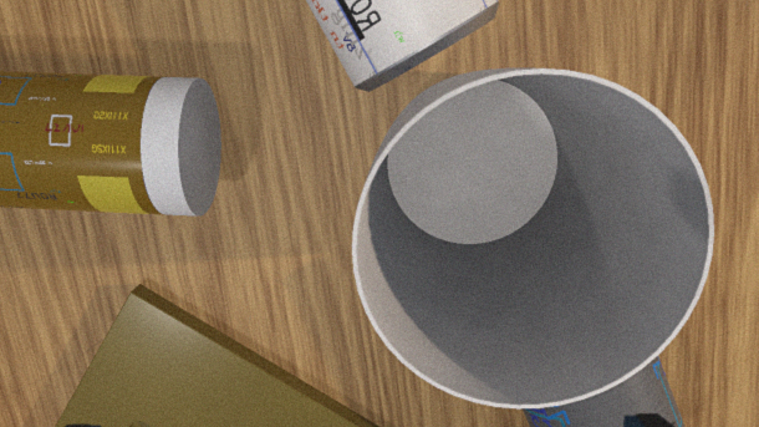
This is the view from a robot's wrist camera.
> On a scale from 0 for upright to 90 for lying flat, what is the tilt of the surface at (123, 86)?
approximately 27°
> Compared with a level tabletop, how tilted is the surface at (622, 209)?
approximately 88°
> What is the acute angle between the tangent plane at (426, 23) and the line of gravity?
approximately 86°
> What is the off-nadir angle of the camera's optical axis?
approximately 14°
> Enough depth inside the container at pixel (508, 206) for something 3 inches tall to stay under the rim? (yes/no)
yes
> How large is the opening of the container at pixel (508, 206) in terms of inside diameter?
approximately 4 inches
